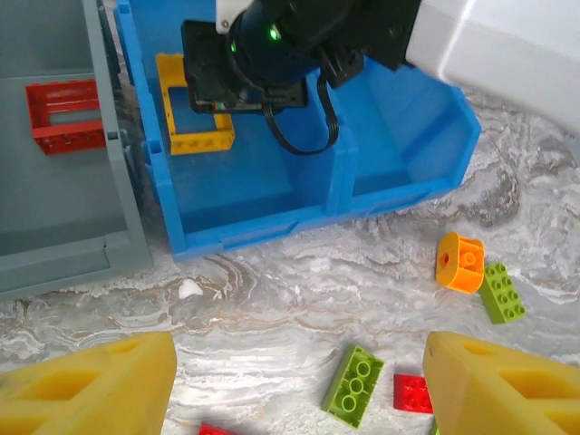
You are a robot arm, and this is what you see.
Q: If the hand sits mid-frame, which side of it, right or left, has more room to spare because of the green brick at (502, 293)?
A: Left
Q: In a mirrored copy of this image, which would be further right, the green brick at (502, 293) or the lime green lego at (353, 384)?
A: The lime green lego
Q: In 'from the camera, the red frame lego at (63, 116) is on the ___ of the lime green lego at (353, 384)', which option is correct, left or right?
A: Left
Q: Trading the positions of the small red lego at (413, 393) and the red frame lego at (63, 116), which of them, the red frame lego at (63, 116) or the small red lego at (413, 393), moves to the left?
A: The small red lego
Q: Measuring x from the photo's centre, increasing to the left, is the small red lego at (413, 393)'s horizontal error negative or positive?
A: Negative
